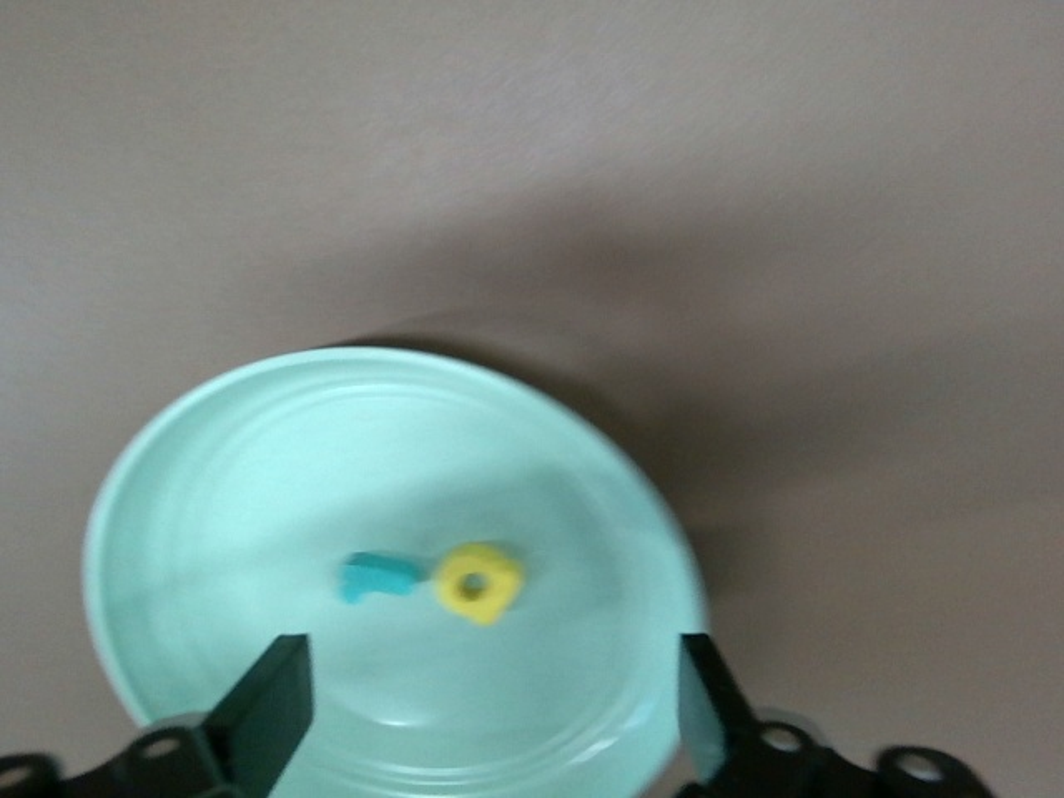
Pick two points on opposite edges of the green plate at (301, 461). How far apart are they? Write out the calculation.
Real size ~ 18.9 cm
Edges: (85, 572), (695, 572)
Size in pixels = 695 - 85 = 610 px
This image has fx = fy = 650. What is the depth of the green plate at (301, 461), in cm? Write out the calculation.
Depth = focal length * real size / size in pixels = 650 * 18.9 / 610 = 20.1 cm
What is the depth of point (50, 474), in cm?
21.9
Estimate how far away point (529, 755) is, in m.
0.231
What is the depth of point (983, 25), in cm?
16.0
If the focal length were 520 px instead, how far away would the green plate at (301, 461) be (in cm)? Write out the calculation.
Depth = focal length * real size / size in pixels = 520 * 18.9 / 610 = 16.1 cm
